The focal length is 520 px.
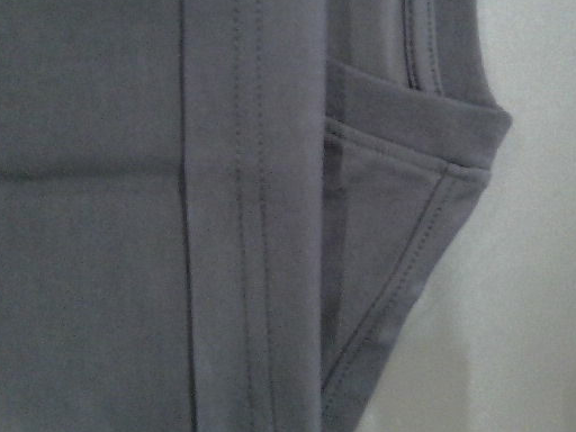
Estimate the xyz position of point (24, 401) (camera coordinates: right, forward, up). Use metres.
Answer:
(-0.069, 0.138, -0.049)

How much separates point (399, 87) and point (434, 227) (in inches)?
1.66

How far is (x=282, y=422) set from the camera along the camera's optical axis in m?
0.14

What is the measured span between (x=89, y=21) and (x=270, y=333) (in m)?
0.10

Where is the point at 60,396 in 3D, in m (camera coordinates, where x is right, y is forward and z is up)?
(-0.060, 0.139, -0.048)

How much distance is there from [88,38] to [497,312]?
0.459 ft

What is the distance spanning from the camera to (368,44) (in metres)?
0.15

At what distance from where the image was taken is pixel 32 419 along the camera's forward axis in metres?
0.14

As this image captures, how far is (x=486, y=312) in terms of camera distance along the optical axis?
0.16m

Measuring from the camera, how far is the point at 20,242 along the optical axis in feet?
0.45

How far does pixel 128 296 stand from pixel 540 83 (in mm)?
136

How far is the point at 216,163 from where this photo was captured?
0.14 metres

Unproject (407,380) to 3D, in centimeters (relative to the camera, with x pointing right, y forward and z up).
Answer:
(3.6, 15.3, -4.9)

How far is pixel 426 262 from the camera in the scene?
0.495ft

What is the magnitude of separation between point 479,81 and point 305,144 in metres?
0.06

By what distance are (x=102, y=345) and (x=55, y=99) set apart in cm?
6.6

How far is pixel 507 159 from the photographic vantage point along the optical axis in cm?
15.7

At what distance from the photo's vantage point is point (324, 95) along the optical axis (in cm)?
14.5
